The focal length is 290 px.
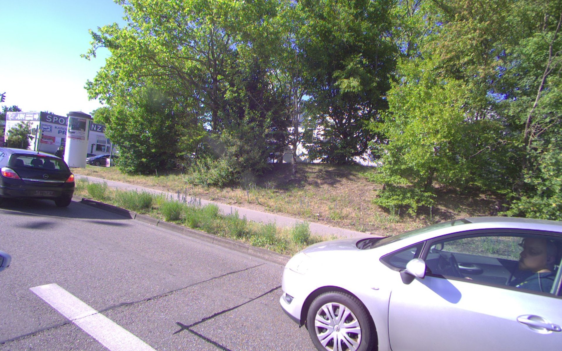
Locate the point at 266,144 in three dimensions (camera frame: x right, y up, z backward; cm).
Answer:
(-81, 197, -1526)

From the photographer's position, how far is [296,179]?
1403cm

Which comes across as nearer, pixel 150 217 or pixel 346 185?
pixel 150 217

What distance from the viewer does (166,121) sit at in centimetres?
1763

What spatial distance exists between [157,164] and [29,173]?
10.1 metres

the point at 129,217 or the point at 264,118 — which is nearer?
the point at 129,217

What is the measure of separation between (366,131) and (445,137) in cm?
513

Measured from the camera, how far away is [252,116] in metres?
15.2

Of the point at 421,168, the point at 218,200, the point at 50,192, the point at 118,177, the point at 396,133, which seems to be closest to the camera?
the point at 50,192

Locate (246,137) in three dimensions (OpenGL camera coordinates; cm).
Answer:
(-189, 229, -1504)

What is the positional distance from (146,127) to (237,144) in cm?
563

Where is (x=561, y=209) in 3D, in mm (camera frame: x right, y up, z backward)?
(7321, -672, -7575)

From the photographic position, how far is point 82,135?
838 inches

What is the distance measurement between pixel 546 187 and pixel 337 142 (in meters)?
9.83

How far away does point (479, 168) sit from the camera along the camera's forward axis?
976cm

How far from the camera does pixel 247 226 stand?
718 centimetres

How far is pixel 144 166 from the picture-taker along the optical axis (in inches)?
704

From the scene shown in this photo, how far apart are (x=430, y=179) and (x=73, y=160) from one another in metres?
23.2

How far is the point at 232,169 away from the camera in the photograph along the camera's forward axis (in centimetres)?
1404

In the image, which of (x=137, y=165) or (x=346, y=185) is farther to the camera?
(x=137, y=165)

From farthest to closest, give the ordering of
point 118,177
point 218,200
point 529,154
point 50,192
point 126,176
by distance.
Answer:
point 118,177 → point 126,176 → point 218,200 → point 529,154 → point 50,192

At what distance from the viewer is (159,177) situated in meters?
16.7

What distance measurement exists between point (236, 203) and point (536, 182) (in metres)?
9.57
